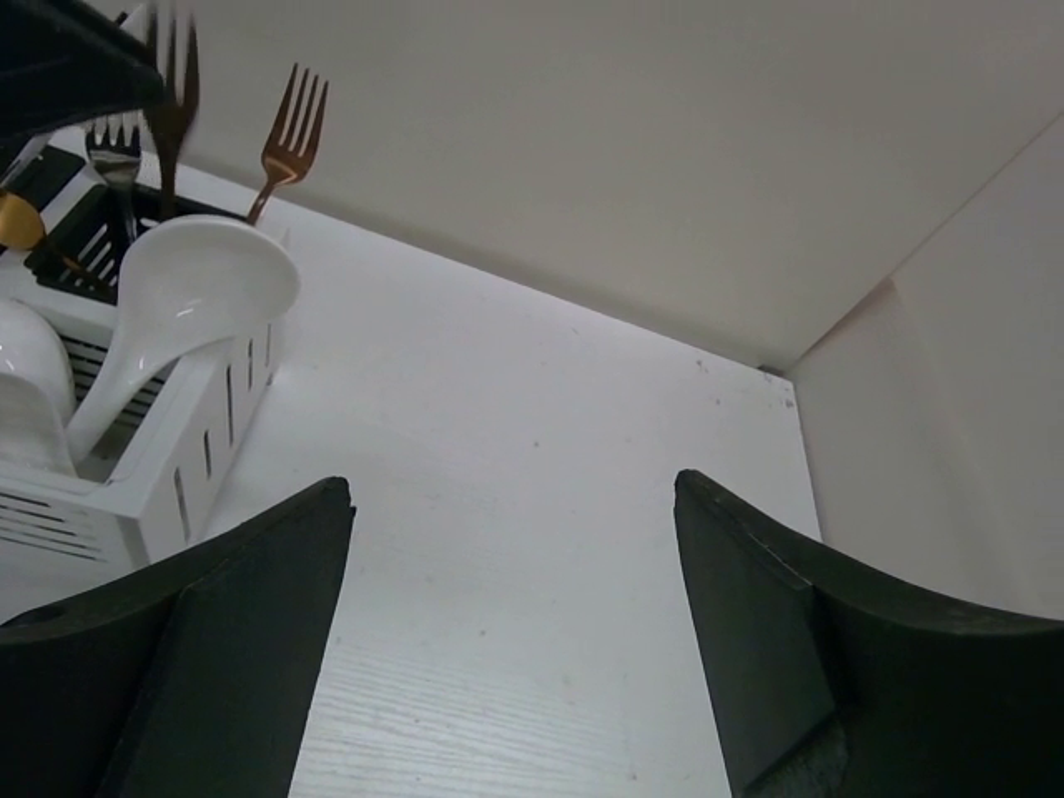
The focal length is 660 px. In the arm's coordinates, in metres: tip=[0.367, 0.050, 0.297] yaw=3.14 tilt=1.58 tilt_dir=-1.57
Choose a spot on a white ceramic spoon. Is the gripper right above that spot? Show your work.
White ceramic spoon: pixel (205, 278)
Spot straight below the gripper: (350, 755)
Error right in the picture ≈ -0.107 m
Error up in the picture ≈ 0.134 m
Picture right, in the arm's axes = (cos(yaw), sin(yaw)) = (cos(3.14), sin(3.14)) = (-1.000, 0.002)
Picture up, in the arm's axes = (-sin(yaw), cos(yaw)) = (-0.002, -1.000)
Move = error right · picture right + error up · picture up = -0.107 · (-1.000, 0.002) + 0.134 · (-0.002, -1.000) = (0.107, -0.134) m
Target = tip + move = (0.367, 0.050) + (0.107, -0.134) = (0.474, -0.084) m
Distance to move = √(0.107² + (-0.134)²) = 0.171 m
Lined up (within 0.02 m)? 0.171 ≥ 0.02, so no
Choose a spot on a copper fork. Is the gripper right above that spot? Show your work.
Copper fork: pixel (290, 150)
Spot straight below the gripper: (350, 755)
Error right in the picture ≈ -0.099 m
Error up in the picture ≈ 0.250 m
Picture right, in the arm's axes = (cos(yaw), sin(yaw)) = (cos(3.14), sin(3.14)) = (-1.000, 0.002)
Picture up, in the arm's axes = (-sin(yaw), cos(yaw)) = (-0.002, -1.000)
Move = error right · picture right + error up · picture up = -0.099 · (-1.000, 0.002) + 0.250 · (-0.002, -1.000) = (0.099, -0.250) m
Target = tip + move = (0.367, 0.050) + (0.099, -0.250) = (0.466, -0.200) m
Distance to move = √(0.099² + (-0.250)²) = 0.269 m
Lined up (within 0.02 m)? 0.269 ≥ 0.02, so no
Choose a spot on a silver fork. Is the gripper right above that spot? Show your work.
Silver fork: pixel (112, 137)
Spot straight below the gripper: (350, 755)
Error right in the picture ≈ -0.184 m
Error up in the picture ≈ 0.239 m
Picture right, in the arm's axes = (cos(yaw), sin(yaw)) = (cos(3.14), sin(3.14)) = (-1.000, 0.002)
Picture up, in the arm's axes = (-sin(yaw), cos(yaw)) = (-0.002, -1.000)
Move = error right · picture right + error up · picture up = -0.184 · (-1.000, 0.002) + 0.239 · (-0.002, -1.000) = (0.184, -0.239) m
Target = tip + move = (0.367, 0.050) + (0.184, -0.239) = (0.551, -0.189) m
Distance to move = √(0.184² + (-0.239)²) = 0.302 m
Lined up (within 0.02 m)? 0.302 ≥ 0.02, so no
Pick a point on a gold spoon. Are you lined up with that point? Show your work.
Gold spoon: pixel (24, 231)
Spot straight below the gripper: (350, 755)
Error right in the picture ≈ -0.194 m
Error up in the picture ≈ 0.166 m
Picture right, in the arm's axes = (cos(yaw), sin(yaw)) = (cos(3.14), sin(3.14)) = (-1.000, 0.002)
Picture up, in the arm's axes = (-sin(yaw), cos(yaw)) = (-0.002, -1.000)
Move = error right · picture right + error up · picture up = -0.194 · (-1.000, 0.002) + 0.166 · (-0.002, -1.000) = (0.194, -0.166) m
Target = tip + move = (0.367, 0.050) + (0.194, -0.166) = (0.561, -0.116) m
Distance to move = √(0.194² + (-0.166)²) = 0.255 m
Lined up (within 0.02 m)? 0.255 ≥ 0.02, so no
